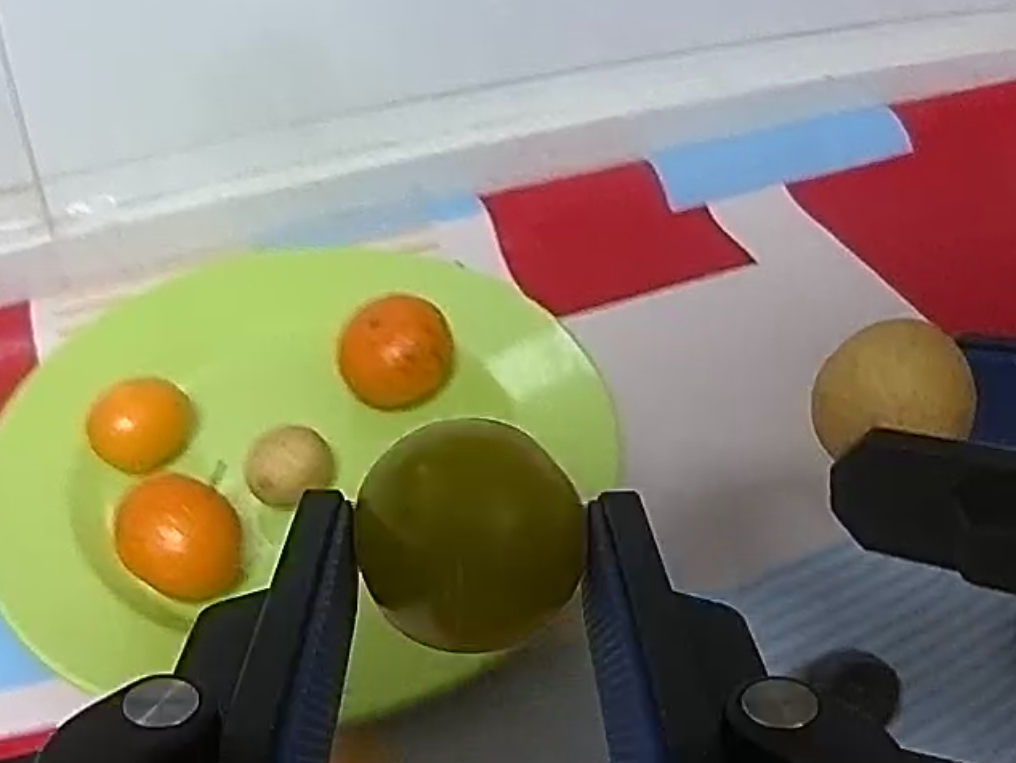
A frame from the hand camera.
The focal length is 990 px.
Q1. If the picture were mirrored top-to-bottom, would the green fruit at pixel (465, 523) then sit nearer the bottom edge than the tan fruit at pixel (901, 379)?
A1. No.

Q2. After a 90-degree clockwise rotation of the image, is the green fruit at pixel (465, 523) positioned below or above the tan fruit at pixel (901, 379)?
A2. Above.

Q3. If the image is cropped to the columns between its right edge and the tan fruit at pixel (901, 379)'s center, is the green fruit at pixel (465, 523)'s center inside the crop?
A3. No.

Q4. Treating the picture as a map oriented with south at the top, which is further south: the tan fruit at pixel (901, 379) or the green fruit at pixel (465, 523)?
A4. The tan fruit.

